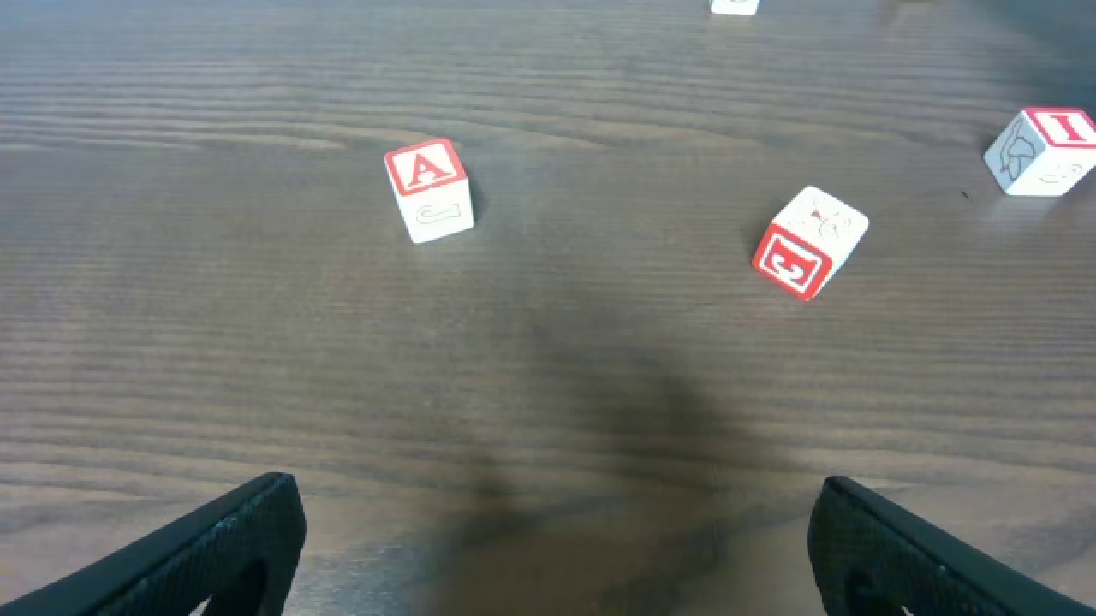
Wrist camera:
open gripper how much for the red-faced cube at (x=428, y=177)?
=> 3.0 centimeters or so.
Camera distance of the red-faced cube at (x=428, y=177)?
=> The camera is 23.6 centimeters from the red-faced cube at (x=428, y=177).
